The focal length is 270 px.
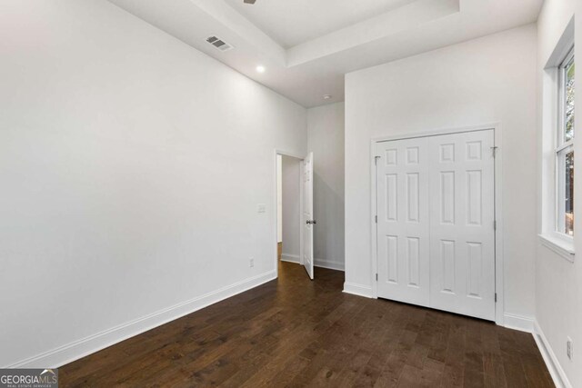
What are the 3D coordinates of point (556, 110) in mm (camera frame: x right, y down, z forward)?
(2400, -758, 2469)

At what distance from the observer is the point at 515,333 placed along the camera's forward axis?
8.91 ft

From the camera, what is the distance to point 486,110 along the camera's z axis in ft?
9.78

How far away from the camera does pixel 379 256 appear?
11.9 feet

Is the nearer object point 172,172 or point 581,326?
point 581,326

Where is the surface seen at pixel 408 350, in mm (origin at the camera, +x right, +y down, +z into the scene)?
(1047, 1391, 2424)

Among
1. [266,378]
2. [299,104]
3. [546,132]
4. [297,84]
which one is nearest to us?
[266,378]

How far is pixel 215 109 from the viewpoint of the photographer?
3.60m

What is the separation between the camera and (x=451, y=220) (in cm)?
316

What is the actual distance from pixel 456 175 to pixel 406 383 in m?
2.21

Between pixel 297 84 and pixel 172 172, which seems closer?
pixel 172 172

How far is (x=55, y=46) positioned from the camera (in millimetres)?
2201

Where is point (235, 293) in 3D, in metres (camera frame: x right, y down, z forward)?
(-0.77, 1.39, 3.83)

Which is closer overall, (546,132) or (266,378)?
(266,378)

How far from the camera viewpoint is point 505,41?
2893 mm

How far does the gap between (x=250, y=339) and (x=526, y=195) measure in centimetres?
312

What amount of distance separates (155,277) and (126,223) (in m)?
0.65

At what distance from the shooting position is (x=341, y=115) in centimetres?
509

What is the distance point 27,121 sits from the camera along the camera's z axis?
2064 millimetres

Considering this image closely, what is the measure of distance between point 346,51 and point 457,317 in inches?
132

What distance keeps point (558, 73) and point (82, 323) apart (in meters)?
4.73

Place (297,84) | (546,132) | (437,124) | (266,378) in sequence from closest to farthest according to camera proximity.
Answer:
(266,378) → (546,132) → (437,124) → (297,84)

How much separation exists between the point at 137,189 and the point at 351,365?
8.38 feet
